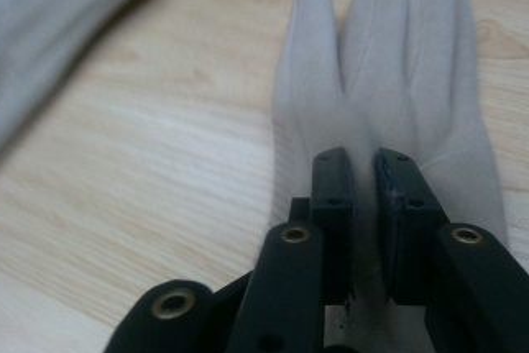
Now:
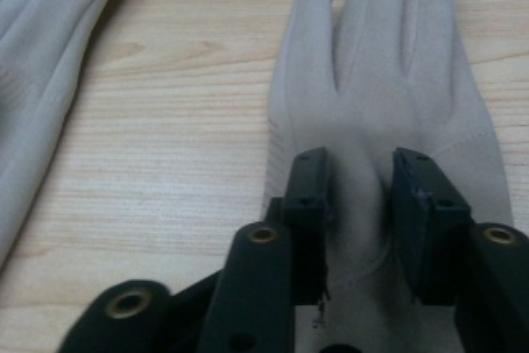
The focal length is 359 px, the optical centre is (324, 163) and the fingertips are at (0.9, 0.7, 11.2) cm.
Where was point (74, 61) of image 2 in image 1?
[63, 57]
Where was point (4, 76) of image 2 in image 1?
out of view
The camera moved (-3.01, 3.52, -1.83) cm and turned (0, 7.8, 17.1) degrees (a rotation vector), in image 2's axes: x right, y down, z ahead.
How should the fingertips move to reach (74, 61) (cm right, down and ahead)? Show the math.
Same point in image 1: (63, 57)
Lens distortion: small
Without the rotation = (63, 57) rotated by (0, -7.8, -17.1) degrees = (-43, 143)
Parallax in x = -43 - 74 = -117 px
Pixels from centre = -43 - 324 = -367 px
Depth = (focal length * move right - pixels from centre * move ahead) / parallax = (359 * (-3.01) - (-367) * (-1.83)) / (-117) = (-1080.59 - 671.61) / (-117) = -1752.2 / (-117) = 15.0 cm
Right of the camera ~ -10.6 cm
Down from the camera ~ -4.3 cm
From the fingertips = (right, down, depth) - fingertips = (-10.6, -4.3, 15.0) - (0.9, 0.7, 11.2) = (-11.5, -5.0, 3.8) cm
Would the fingertips close on that exact spot? no
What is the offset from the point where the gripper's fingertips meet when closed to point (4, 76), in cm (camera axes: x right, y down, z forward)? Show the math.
Same point in image 1: out of view, so can't triangulate
Depth by eye ~ 13.9 cm
Right of the camera ~ -12.6 cm
Down from the camera ~ -3.4 cm
From the fingertips = (right, down, depth) - fingertips = (-12.6, -3.4, 13.9) - (0.9, 0.7, 11.2) = (-13.5, -4.1, 2.7) cm
Would the fingertips close on that exact spot? no
